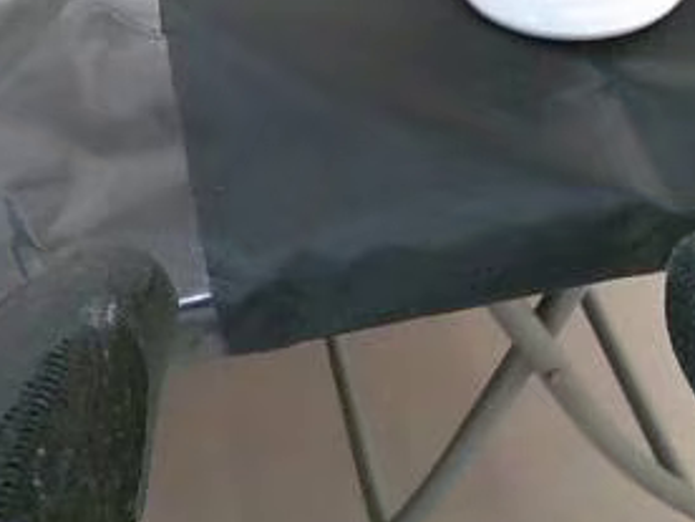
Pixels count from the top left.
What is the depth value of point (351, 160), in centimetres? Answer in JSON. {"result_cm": 21.3}
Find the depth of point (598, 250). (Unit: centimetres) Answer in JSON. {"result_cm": 20.1}
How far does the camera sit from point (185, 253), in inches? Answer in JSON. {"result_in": 8.0}
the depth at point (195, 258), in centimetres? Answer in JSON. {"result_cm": 20.3}
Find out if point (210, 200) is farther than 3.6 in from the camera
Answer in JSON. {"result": true}
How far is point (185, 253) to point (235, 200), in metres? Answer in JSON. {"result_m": 0.015}
